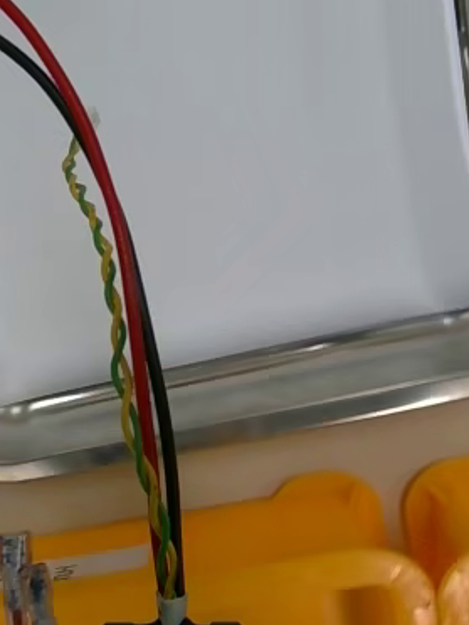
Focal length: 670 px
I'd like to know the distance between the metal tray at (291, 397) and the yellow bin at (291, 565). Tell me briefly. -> Straight-line distance, the metal tray at (291, 397) to the yellow bin at (291, 565): 6.2 cm.
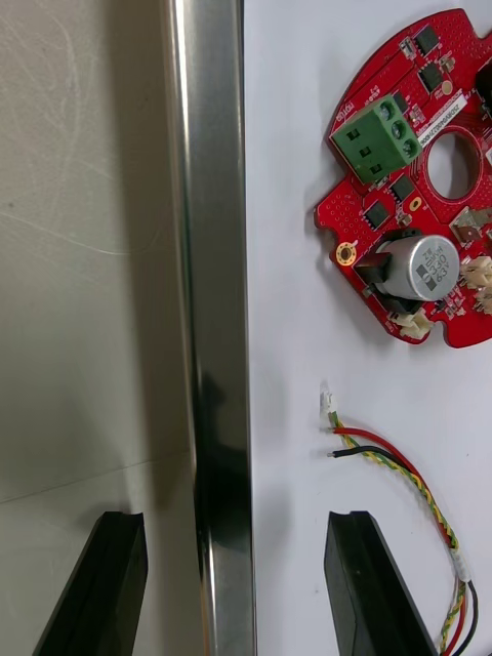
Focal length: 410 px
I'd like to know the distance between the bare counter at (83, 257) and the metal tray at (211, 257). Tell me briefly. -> Straight-line distance, the bare counter at (83, 257) to the metal tray at (211, 257): 3.3 cm.
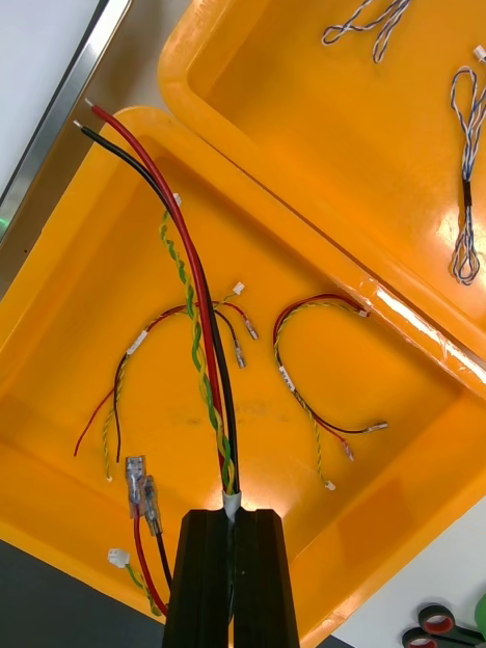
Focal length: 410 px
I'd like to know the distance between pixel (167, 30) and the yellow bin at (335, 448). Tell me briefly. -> Straight-line distance, pixel (167, 30) to the yellow bin at (335, 448): 33.3 cm.
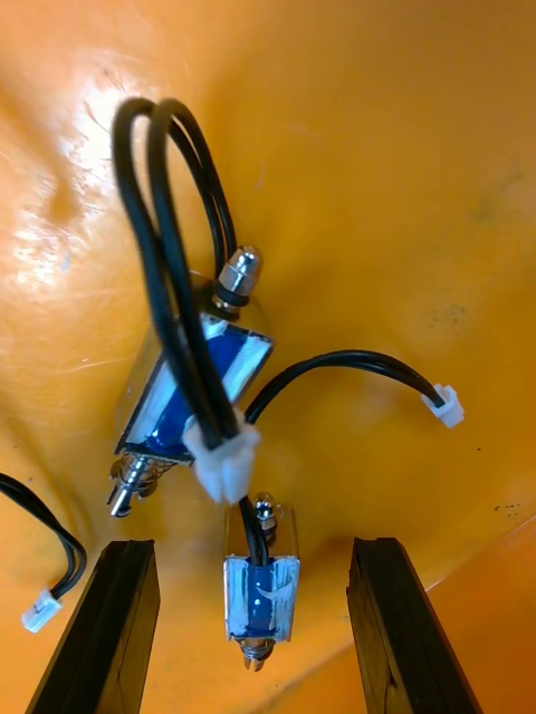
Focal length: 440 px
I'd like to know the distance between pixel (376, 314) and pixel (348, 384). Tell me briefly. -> Straight-line distance, pixel (376, 314) to pixel (348, 384): 1.5 cm.
